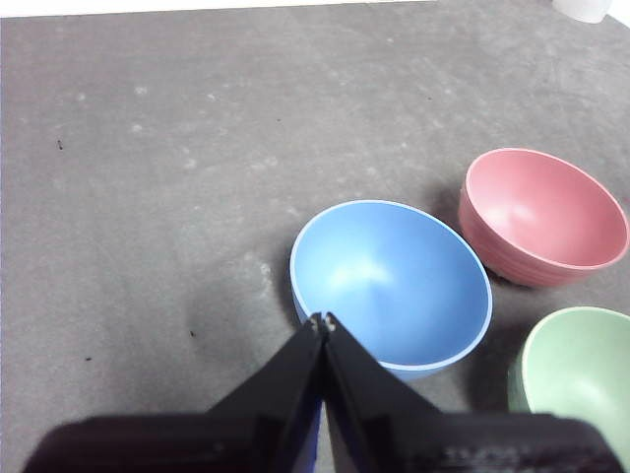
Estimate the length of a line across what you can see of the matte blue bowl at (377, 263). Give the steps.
Physical size ≈ 14.7 cm
Edges: (301, 231), (483, 335)
Size in pixels = √((483 − 301)² + (335 − 231)²) = 210 px
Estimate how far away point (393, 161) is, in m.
0.537
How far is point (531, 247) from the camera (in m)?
0.470
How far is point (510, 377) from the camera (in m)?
0.319
